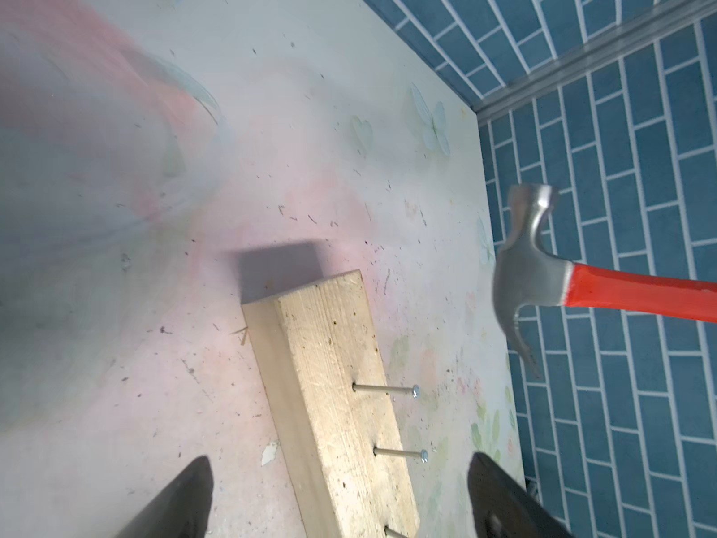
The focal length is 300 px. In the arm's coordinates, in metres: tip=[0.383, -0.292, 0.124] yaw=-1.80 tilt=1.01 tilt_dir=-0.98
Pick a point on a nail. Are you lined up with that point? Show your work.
Nail: at (377, 451)
Spot straight below the gripper: (195, 414)
Error right in the image ~ 0.113 m
Error up in the image ~ -0.033 m
Image right, in the arm's axes = (cos(yaw), sin(yaw)) = (cos(-1.80), sin(-1.80)) = (-0.227, -0.974)
Image up, in the arm's axes = (-sin(yaw), cos(yaw)) = (0.974, -0.227)
Move = error right * image right + error up * image up = 0.113 * (-0.227, -0.974) + (-0.033) * (0.974, -0.227) = (-0.058, -0.103) m
Goal = tip + move = (0.383, -0.292) + (-0.058, -0.103) = (0.325, -0.395) m
Length of the move = sqrt((-0.058)**2 + (-0.103)**2) = 0.118 m
Lined up (within 0.02 m)? 0.118 >= 0.02, so no
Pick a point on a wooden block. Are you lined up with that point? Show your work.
Wooden block: at (315, 344)
Spot straight below the gripper: (195, 414)
Error right in the image ~ 0.053 m
Error up in the image ~ 0.036 m
Image right, in the arm's axes = (cos(yaw), sin(yaw)) = (cos(-1.80), sin(-1.80)) = (-0.227, -0.974)
Image up, in the arm's axes = (-sin(yaw), cos(yaw)) = (0.974, -0.227)
Move = error right * image right + error up * image up = 0.053 * (-0.227, -0.974) + 0.036 * (0.974, -0.227) = (0.023, -0.060) m
Goal = tip + move = (0.383, -0.292) + (0.023, -0.060) = (0.406, -0.352) m
Length of the move = sqrt(0.023**2 + (-0.060)**2) = 0.064 m
Lined up (within 0.02 m)? 0.064 >= 0.02, so no
